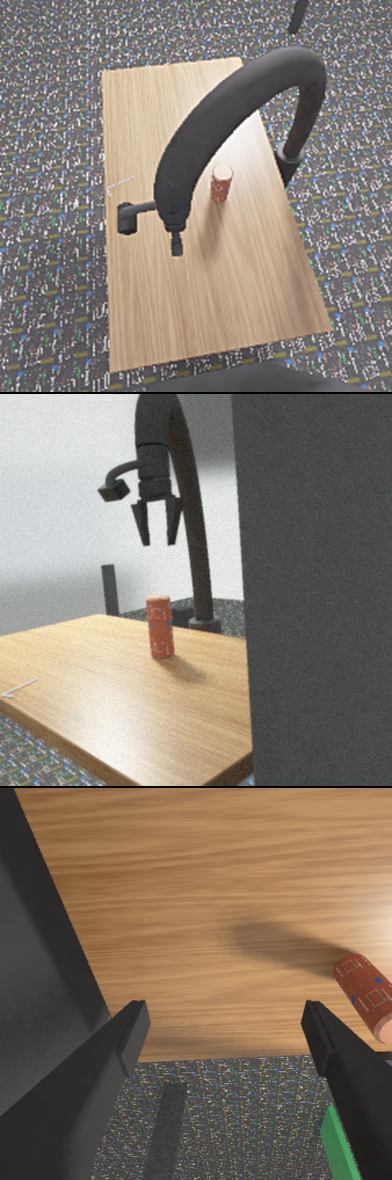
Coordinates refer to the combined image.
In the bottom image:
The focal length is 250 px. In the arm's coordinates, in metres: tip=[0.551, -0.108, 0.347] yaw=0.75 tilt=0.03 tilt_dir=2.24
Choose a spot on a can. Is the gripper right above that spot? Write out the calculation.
Can: at (378, 1000)
Going straight down, the gripper lands at: (226, 879)
Gap right in the picture ≈ 0.173 m
Gap up in the picture ≈ -0.106 m
Picture right, in the arm's axes = (cos(yaw), sin(yaw)) = (cos(0.75), sin(0.75)) = (0.732, 0.682)
Picture up, in the arm's axes = (-sin(yaw), cos(yaw)) = (-0.682, 0.732)
Move = gap right · picture right + gap up · picture up = 0.173 · (0.732, 0.682) + (-0.106) · (-0.682, 0.732) = (0.199, 0.040) m
Goal = tip + move = (0.551, -0.108) + (0.199, 0.040) = (0.750, -0.068) m
Distance to move = √(0.199² + 0.040²) = 0.203 m
Lined up (within 0.02 m)? 0.203 ≥ 0.02, so no
